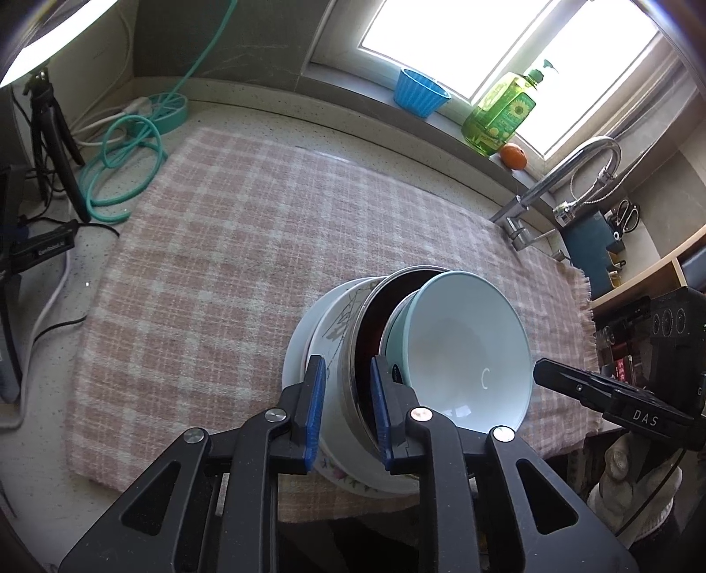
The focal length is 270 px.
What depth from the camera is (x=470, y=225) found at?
1.375 feet

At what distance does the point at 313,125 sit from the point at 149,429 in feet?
1.664

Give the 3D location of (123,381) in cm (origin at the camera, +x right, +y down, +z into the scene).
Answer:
(-18.2, 7.2, 15.4)

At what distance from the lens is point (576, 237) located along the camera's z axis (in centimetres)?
58.3

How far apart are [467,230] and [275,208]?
304mm

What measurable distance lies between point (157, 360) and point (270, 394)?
0.325ft

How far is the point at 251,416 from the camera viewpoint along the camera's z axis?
0.620ft

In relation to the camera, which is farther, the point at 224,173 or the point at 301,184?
the point at 301,184

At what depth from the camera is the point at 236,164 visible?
0.283 m

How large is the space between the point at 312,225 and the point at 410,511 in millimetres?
318

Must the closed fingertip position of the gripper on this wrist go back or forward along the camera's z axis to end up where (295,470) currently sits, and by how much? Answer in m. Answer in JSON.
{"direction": "back", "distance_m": 0.064}

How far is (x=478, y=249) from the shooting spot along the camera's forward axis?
0.394 m

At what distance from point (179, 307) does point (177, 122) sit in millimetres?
332

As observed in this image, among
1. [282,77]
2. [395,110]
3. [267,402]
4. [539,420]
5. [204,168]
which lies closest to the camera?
[267,402]

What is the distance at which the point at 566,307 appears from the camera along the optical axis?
47.4 centimetres

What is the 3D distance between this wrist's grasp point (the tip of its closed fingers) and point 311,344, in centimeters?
5.5

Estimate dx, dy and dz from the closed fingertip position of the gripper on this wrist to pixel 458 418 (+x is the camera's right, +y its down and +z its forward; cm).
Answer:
(6.7, 4.1, 1.2)

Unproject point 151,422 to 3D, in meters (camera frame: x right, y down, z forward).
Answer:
(-0.155, 0.101, 0.154)

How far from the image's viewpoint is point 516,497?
0.134ft

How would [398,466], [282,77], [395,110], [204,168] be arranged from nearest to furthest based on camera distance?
[398,466]
[204,168]
[282,77]
[395,110]

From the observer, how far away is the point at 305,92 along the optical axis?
15.13 inches

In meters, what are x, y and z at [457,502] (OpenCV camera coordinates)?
(0.024, 0.047, 0.044)

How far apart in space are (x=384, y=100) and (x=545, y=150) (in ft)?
1.929

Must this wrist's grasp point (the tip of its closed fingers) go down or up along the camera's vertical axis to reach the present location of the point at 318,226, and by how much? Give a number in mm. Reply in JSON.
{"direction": "up", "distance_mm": 107}

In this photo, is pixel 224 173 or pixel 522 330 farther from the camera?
pixel 224 173

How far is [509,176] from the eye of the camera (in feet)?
1.694
